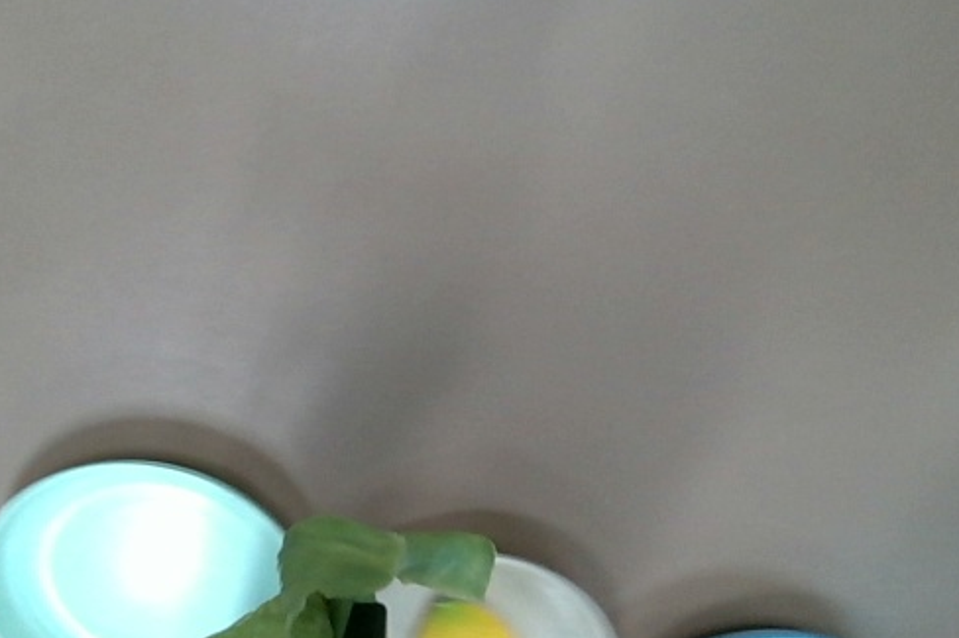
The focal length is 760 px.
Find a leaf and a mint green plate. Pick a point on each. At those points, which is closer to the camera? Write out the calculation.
Leaf: at (452, 564), depth ≈ 18.5 cm
Mint green plate: at (116, 564), depth ≈ 42.6 cm
Comparison: 18.5 < 42.6
Closer: leaf
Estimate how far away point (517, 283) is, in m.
0.367
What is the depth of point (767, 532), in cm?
42.8
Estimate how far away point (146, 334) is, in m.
0.380
